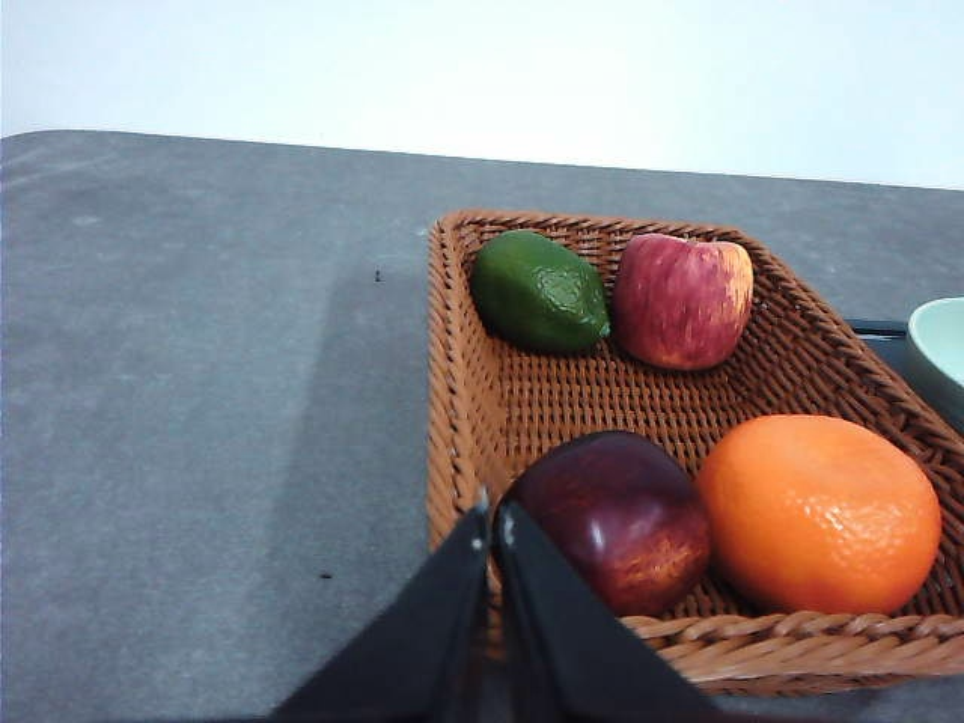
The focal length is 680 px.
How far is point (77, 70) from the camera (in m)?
0.630
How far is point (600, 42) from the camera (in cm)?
66.0
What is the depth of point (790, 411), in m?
0.326
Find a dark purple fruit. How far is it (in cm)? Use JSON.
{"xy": [610, 520], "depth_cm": 19.9}
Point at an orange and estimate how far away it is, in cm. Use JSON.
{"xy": [818, 512], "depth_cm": 21.2}
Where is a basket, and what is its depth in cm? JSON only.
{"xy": [467, 407], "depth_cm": 24.4}
